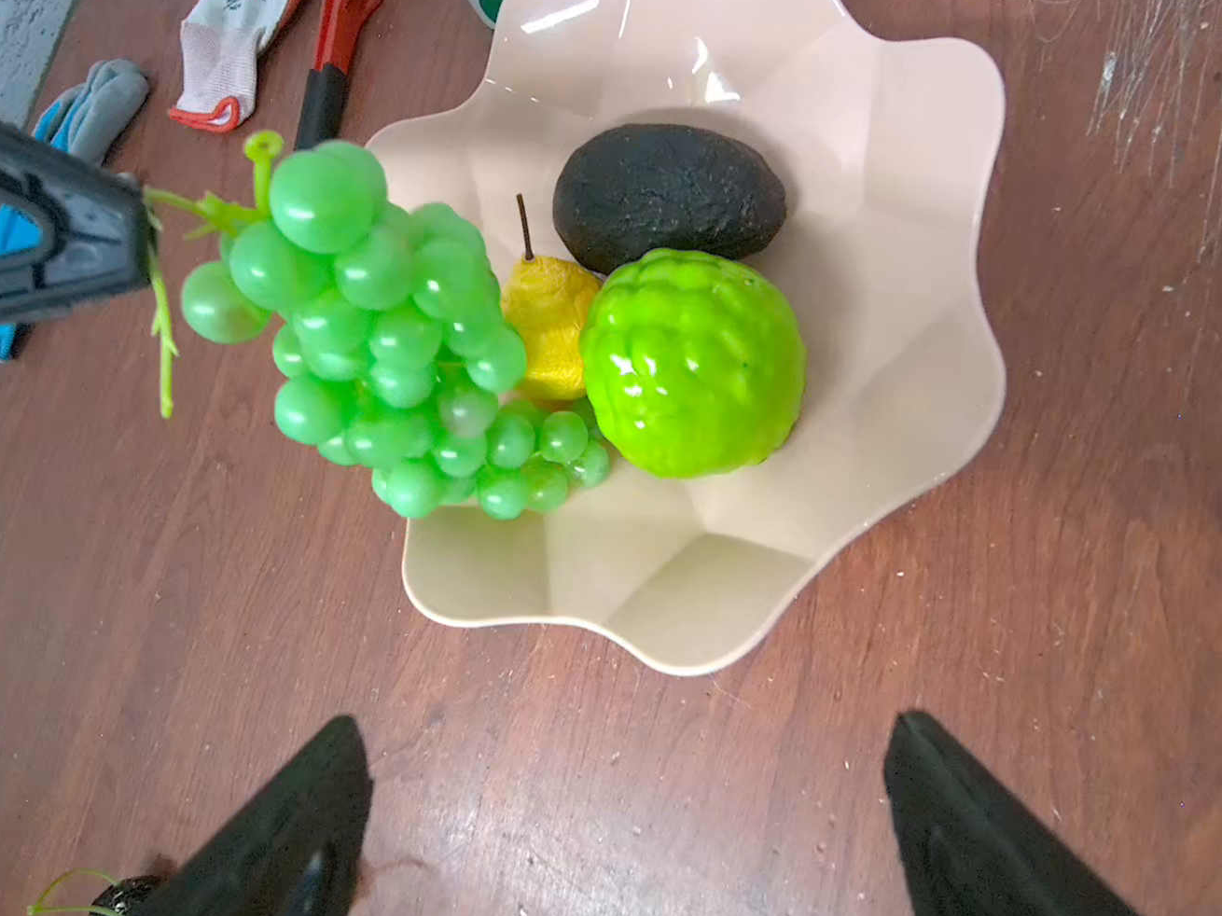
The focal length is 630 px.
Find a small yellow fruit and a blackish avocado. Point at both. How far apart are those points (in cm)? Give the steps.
Small yellow fruit: pixel (553, 319), depth: about 23.0 cm
Blackish avocado: pixel (669, 199), depth: about 22.4 cm
Gap in the image plane: about 5.8 cm
Depth gap = 23.0 - 22.4 = 0.6 cm
Total distance = sqrt(gap in the image plane^2 + depth gap^2) = sqrt(5.8^2 + 0.6^2) = 5.8 cm
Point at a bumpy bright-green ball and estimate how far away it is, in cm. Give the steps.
Position in the image: (692, 364)
Edges: (583, 364), (805, 364)
Apparent size = 805 - 583 = 222 px
Physical size: about 7.1 cm
Depth = focal length * physical size / apparent size = 630 * 7.1 / 222 = 20.1 cm
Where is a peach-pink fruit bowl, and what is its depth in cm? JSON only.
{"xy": [892, 165], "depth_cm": 21.5}
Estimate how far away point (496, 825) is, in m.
0.257
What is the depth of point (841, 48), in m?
0.222
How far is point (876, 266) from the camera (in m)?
0.221
